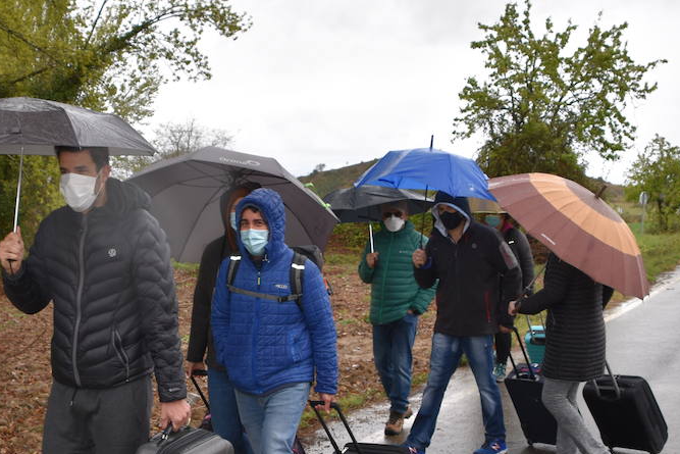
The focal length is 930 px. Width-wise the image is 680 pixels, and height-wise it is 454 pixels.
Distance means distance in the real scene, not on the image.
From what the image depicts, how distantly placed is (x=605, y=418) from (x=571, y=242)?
5.78ft

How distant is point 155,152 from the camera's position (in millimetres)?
4737

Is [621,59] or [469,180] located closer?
[469,180]

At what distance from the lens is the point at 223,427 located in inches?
220

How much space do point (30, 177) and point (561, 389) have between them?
15604mm

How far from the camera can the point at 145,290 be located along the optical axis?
157 inches

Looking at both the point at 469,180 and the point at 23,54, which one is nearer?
the point at 469,180

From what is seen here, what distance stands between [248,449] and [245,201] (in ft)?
5.85

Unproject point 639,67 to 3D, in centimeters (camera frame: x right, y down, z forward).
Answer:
(1014, -538, 3282)

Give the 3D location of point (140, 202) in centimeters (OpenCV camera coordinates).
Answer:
(-91, -11, 419)

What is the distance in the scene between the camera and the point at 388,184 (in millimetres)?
6533

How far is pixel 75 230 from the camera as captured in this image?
4.03 meters

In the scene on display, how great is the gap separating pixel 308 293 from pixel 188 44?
14400 mm

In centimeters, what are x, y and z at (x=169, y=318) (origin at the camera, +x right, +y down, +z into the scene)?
(-75, 40, 403)

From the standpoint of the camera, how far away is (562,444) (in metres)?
6.71

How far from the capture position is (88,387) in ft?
12.9

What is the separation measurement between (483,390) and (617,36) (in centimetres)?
2798

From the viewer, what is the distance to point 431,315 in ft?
51.8

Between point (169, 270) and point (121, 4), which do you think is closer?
point (169, 270)

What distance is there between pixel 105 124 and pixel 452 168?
3100mm

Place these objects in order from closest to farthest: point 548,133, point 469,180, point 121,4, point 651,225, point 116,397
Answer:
point 116,397 < point 469,180 < point 121,4 < point 548,133 < point 651,225

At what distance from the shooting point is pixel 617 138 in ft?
107

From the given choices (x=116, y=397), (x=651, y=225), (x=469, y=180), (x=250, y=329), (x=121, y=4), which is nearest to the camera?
(x=116, y=397)
